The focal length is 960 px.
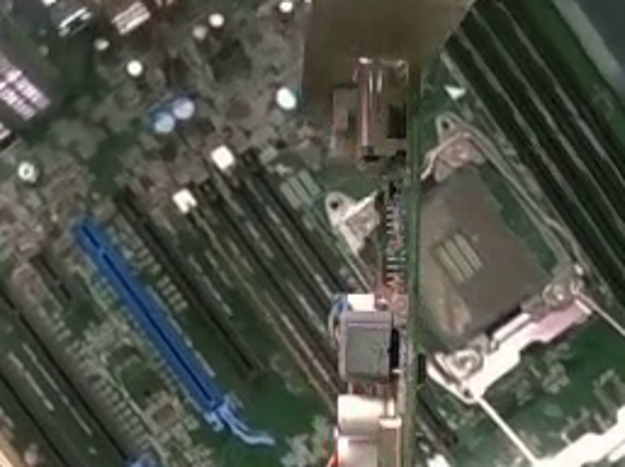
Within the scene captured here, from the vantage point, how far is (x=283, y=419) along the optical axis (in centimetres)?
38.5

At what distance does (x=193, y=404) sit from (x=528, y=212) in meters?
0.158

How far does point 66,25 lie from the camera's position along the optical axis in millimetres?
371

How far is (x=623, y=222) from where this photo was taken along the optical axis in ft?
1.309

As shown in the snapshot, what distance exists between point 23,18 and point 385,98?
0.221m

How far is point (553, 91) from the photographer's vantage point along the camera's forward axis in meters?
0.399

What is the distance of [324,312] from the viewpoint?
1.274 ft

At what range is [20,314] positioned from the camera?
1.242 feet

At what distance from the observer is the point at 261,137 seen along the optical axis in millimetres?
394

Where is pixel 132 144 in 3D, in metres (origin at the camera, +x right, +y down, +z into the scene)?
(-0.072, -0.035, 0.393)

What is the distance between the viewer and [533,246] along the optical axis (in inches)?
15.59

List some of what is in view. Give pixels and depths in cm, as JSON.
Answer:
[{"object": "motherboard", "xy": [261, 353], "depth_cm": 38.6}]

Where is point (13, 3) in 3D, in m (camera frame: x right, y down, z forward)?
(-0.097, -0.074, 0.322)

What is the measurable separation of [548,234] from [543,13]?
90 mm

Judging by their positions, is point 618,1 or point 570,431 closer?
point 618,1

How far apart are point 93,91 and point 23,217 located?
0.190 ft
